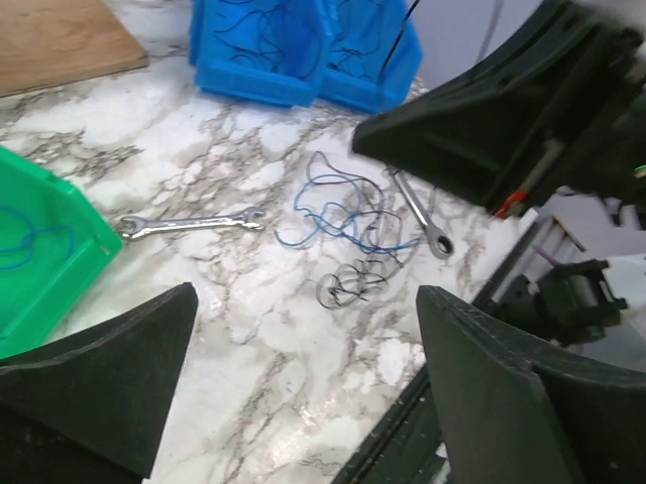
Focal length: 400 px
Operator: What is the Euclidean distance from the gripper fingertips to the small silver wrench located at (137, 227) in millimetres?
Robot: 287 mm from the fingertips.
